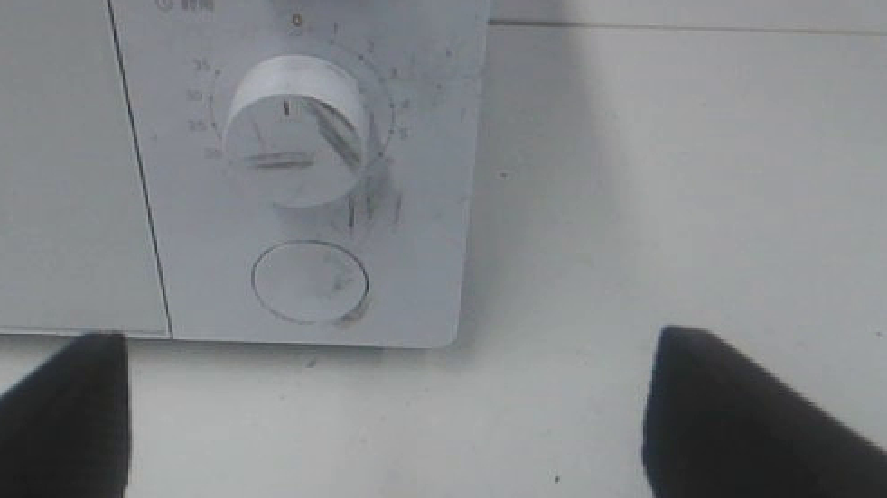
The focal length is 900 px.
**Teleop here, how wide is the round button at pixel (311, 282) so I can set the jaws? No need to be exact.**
35 mm

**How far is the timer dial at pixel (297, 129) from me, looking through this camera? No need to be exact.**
222 mm

